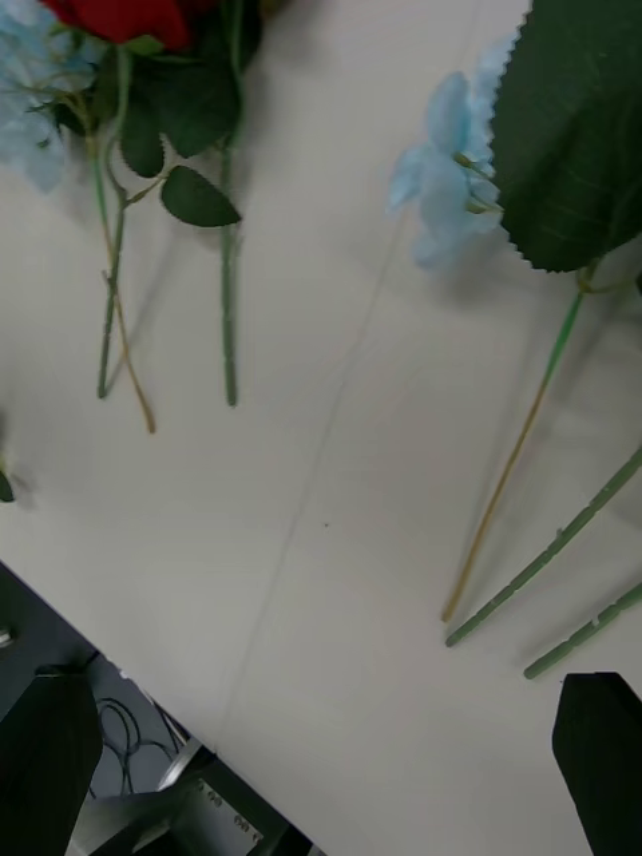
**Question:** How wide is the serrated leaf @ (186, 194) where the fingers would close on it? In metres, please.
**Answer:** 0.029

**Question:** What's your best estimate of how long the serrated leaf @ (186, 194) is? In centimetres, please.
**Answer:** 4.5

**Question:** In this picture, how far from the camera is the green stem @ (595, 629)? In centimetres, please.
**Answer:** 27.1

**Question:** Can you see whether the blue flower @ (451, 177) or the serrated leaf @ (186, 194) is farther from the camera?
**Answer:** serrated leaf

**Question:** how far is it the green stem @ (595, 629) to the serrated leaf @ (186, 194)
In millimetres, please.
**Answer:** 349

